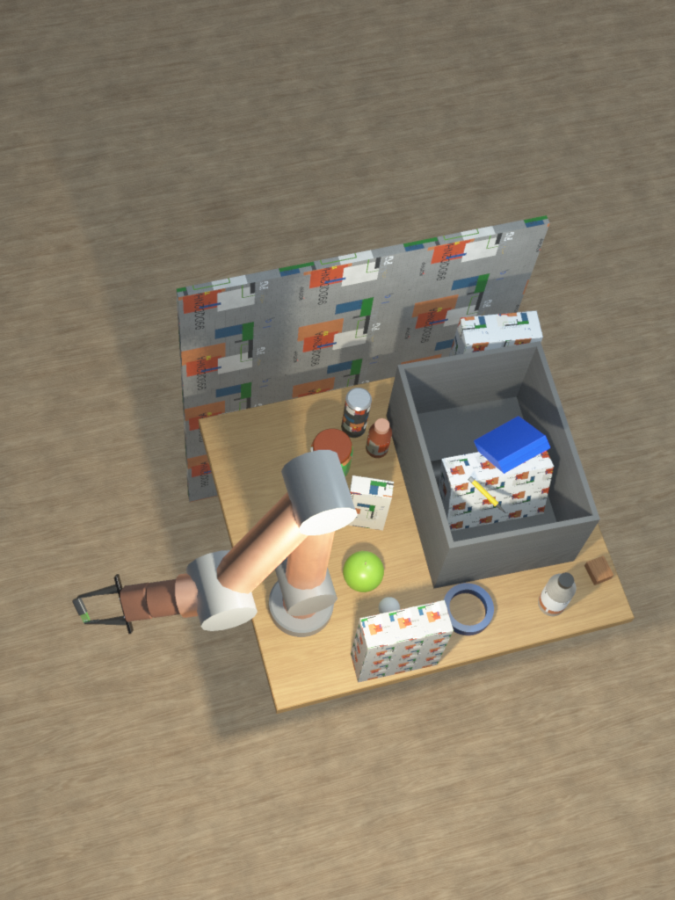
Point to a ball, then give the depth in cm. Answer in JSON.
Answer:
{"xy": [388, 605], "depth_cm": 271.6}

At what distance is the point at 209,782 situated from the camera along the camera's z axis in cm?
323.1

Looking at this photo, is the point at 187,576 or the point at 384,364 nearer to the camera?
the point at 187,576

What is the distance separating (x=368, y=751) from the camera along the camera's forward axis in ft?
10.80

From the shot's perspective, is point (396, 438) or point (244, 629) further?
point (244, 629)

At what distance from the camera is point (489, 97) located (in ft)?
13.75

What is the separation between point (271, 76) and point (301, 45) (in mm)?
157

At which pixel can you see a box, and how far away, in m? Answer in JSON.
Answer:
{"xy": [401, 641], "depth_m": 2.504}

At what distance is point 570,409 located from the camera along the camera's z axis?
3.74 metres

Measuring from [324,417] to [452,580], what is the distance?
453 mm

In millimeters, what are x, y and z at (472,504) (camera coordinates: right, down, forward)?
(271, 110, 2767)

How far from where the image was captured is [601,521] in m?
3.60

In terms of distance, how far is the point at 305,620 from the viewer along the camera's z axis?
2698mm

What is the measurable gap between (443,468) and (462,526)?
148mm

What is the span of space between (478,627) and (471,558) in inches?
6.08

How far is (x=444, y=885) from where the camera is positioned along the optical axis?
316.8cm

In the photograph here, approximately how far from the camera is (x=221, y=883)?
313.4cm

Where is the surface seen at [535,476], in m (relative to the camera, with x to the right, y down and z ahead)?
(0.394, 0.053, 2.747)

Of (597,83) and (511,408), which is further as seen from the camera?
(597,83)
